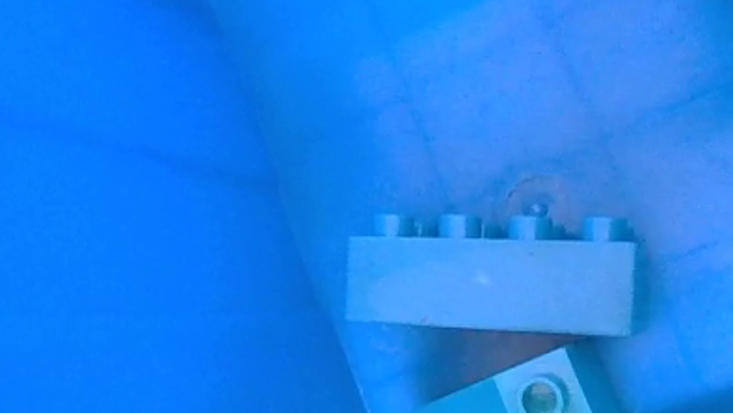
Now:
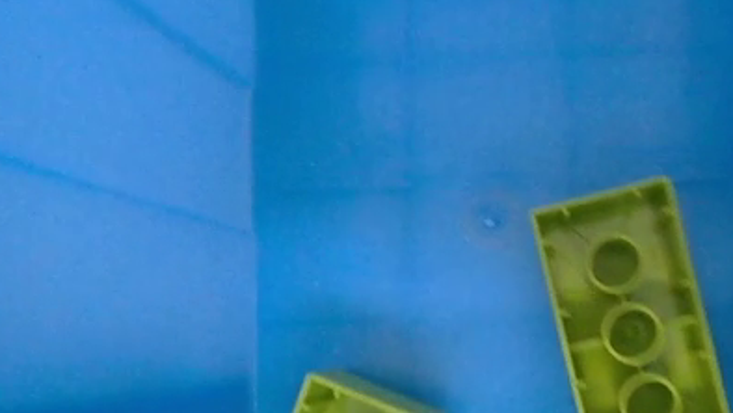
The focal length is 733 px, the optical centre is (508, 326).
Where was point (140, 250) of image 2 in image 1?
out of view
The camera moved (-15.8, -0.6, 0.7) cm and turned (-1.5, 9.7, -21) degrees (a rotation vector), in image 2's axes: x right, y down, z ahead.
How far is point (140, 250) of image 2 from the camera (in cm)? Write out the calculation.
Match in image 1: out of view, so can't triangulate
Depth ≈ 14.2 cm
